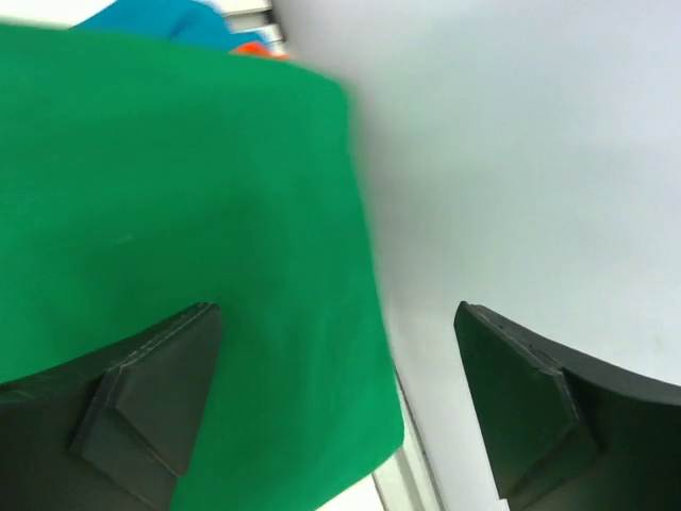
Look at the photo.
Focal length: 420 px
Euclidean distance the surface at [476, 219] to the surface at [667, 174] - 8.3 centimeters
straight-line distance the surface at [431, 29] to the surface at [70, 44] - 14.2 centimeters
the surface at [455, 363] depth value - 26.8 centimeters
